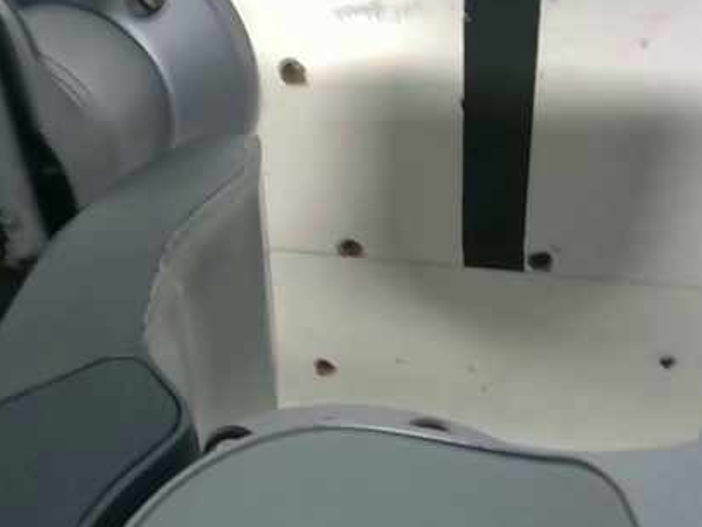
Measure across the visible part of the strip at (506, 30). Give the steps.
Physical size ≈ 2.0 cm
Edge pixels: (464, 30), (538, 31)
Size in pixels = √((538 - 464)² + (31 - 30)²) = 74 px
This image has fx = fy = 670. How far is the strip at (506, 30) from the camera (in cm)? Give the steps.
Distance from the camera = focal length × physical size / size in pixels = 670 × 2.0 / 74 = 18.1 cm
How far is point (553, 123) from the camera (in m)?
0.20
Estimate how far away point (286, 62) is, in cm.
21.4
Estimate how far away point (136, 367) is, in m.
0.07
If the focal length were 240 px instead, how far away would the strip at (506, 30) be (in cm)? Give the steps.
Distance from the camera = focal length × physical size / size in pixels = 240 × 2.0 / 74 = 6.5 cm
